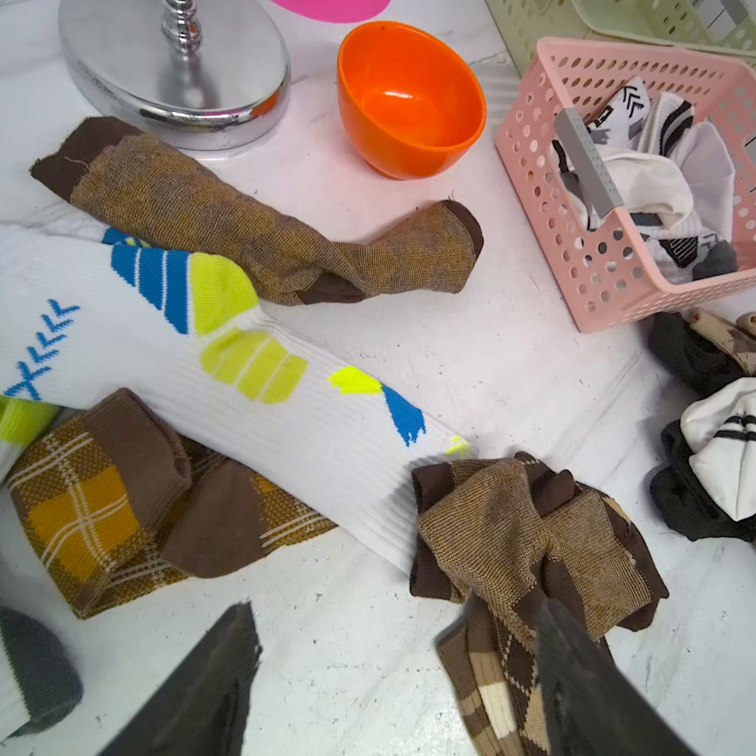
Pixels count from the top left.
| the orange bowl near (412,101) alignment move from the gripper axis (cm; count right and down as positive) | (2.6, -12.0) |
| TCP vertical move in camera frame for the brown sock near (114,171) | up |
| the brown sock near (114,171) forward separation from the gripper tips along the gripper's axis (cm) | 18.5 |
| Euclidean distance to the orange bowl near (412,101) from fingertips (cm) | 35.5 |
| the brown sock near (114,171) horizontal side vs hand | left |
